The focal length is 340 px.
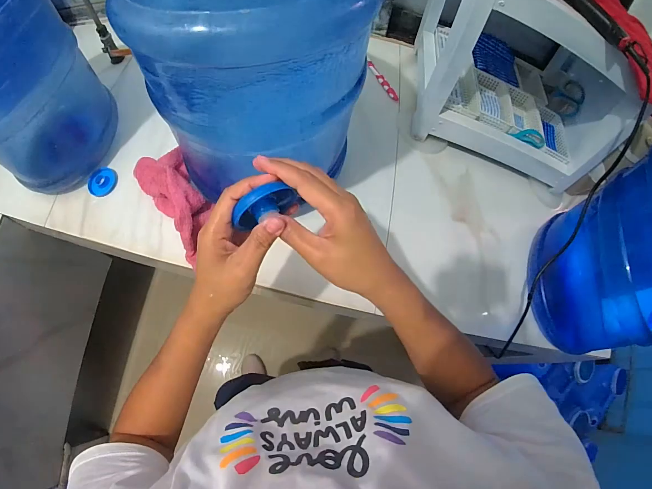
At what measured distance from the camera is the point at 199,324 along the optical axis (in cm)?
28.6

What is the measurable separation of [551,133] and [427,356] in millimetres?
572

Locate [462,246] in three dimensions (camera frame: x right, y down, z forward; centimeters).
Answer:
(23.1, 0.4, 54.4)

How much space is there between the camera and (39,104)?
32.0 centimetres

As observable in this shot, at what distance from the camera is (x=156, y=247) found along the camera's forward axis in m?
0.485

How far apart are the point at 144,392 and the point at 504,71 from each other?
2.670 feet

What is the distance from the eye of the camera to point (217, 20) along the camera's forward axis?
0.602 ft

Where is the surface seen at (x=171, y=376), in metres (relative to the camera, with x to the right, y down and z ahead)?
(-0.145, 0.131, 0.290)

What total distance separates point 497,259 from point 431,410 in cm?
39.5

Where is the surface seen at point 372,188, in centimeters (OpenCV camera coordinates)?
(7.9, -9.1, 56.4)

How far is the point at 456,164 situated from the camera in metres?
0.597

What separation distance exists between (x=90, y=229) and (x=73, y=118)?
0.679ft

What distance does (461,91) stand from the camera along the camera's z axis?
549 mm

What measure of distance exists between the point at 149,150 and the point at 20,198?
0.309 metres

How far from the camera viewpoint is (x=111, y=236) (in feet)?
1.568

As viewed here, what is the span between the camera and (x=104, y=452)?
8.71 inches

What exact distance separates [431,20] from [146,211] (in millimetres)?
672

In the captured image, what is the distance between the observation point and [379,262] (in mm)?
271

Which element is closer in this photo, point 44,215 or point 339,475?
point 339,475
